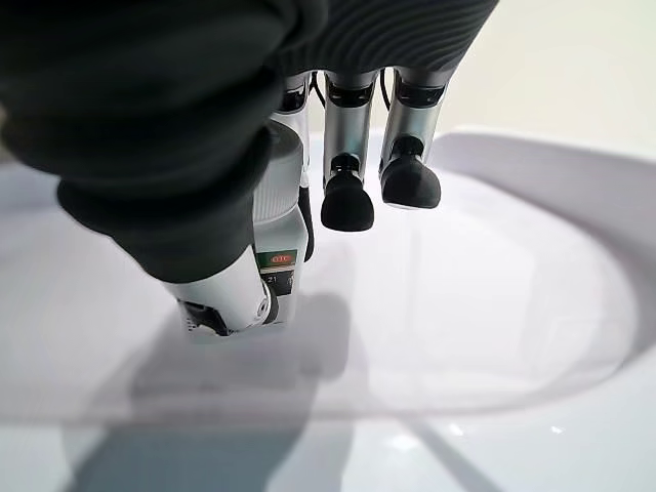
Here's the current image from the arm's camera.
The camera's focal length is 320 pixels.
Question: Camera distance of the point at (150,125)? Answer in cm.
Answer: I'd say 3.3 centimetres.

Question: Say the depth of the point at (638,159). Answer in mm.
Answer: The depth is 163 millimetres.

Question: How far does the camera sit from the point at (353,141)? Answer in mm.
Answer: Approximately 109 millimetres.

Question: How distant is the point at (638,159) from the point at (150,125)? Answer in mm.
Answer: Roughly 227 millimetres in a straight line.

